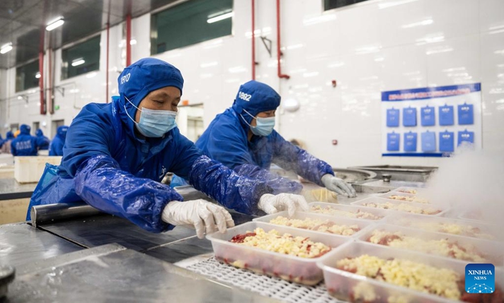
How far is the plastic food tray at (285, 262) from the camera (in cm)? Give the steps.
Endpoints: (206, 236), (348, 239)
Actual size ≈ 37.6 cm
Size in the image = √((348 - 206)² + (239 - 236)²) = 142 px
Focal length ≈ 320 px
Distance from the camera = focal length · actual size / size in the image = 320 · 37.6 / 142 = 84.7 cm
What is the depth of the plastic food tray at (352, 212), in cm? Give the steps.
Endpoints: (310, 207), (384, 215)
Actual size ≈ 34.9 cm
Size in the image = √((384 - 310)² + (215 - 207)²) = 74 px
Distance from the camera = focal length · actual size / size in the image = 320 · 34.9 / 74 = 150.9 cm
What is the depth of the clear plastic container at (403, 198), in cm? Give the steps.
Endpoints: (378, 194), (428, 201)
Actual size ≈ 29.1 cm
Size in the image = √((428 - 378)² + (201 - 194)²) = 50 px
Distance from the camera = focal length · actual size / size in the image = 320 · 29.1 / 50 = 186.2 cm
